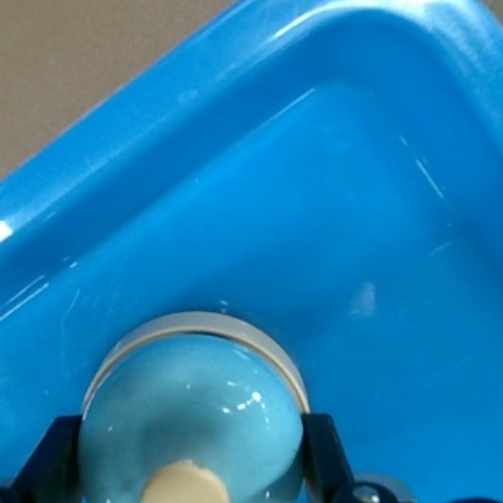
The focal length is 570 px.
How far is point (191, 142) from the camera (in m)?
0.136
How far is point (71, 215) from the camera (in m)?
0.132
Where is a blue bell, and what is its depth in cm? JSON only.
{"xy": [188, 454], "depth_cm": 12.5}
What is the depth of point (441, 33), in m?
0.121
